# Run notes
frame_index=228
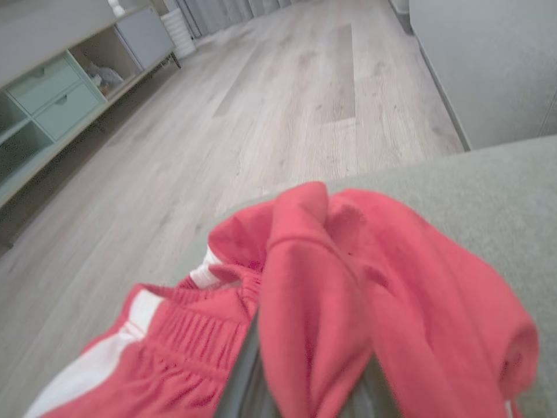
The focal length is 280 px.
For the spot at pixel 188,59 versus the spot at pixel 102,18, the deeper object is the spot at pixel 188,59.
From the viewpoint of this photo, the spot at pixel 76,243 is 1.11 m away.
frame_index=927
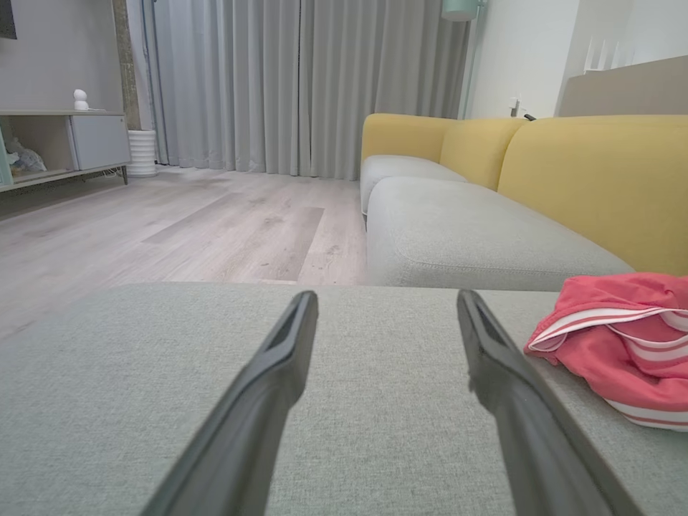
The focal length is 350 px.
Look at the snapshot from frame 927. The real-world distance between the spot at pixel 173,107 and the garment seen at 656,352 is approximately 4.10 m.
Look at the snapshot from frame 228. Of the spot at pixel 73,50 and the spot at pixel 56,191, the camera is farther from the spot at pixel 73,50.
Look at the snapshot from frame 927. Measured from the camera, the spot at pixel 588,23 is 1.54 m away.
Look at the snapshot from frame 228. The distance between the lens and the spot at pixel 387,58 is 1.28 m.
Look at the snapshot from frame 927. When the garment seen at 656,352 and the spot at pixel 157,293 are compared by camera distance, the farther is the spot at pixel 157,293.
